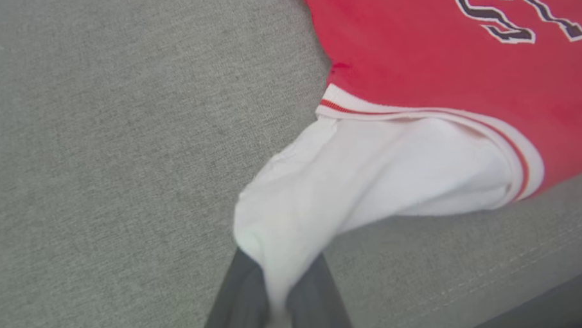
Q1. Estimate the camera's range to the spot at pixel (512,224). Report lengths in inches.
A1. About 6.3 in.

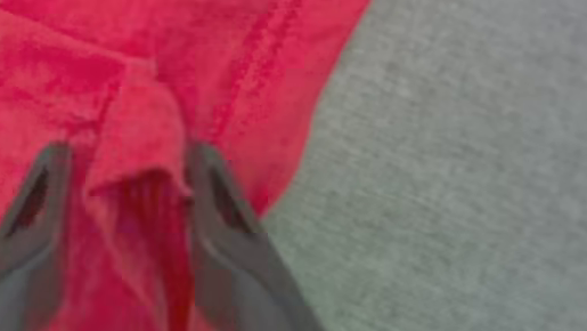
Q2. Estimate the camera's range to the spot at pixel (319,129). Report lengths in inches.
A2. About 4.8 in.

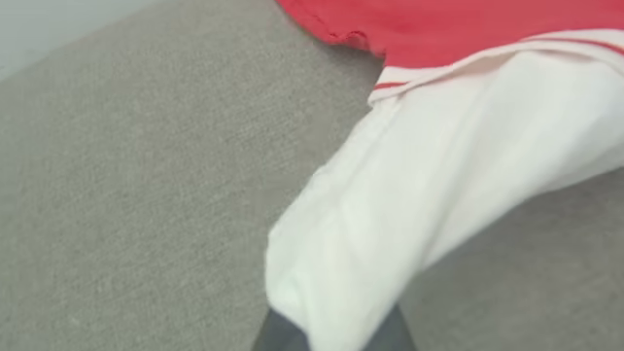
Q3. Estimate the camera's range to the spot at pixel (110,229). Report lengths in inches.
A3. About 10.3 in.

